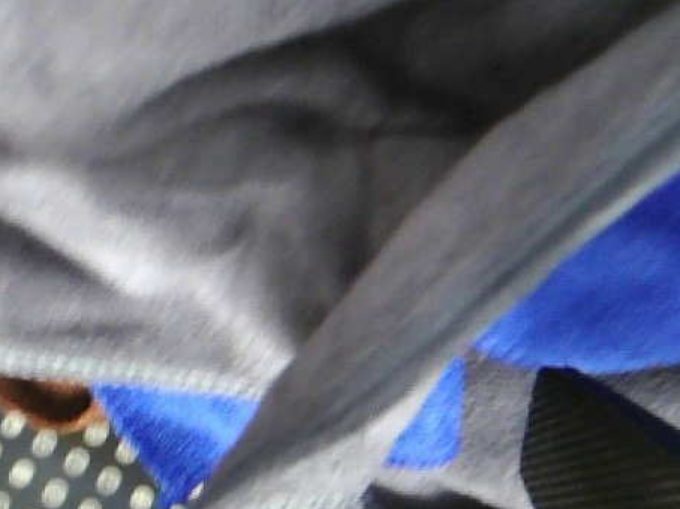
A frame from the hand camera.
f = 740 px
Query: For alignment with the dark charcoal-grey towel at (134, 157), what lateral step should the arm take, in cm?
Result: left by 1.6
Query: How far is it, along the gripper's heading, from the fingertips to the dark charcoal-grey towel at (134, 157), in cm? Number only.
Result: 1.3
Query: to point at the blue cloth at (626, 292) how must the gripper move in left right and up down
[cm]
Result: right by 6.7, up by 1.7
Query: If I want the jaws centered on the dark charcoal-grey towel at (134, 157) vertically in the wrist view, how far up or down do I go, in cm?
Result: up by 4.1
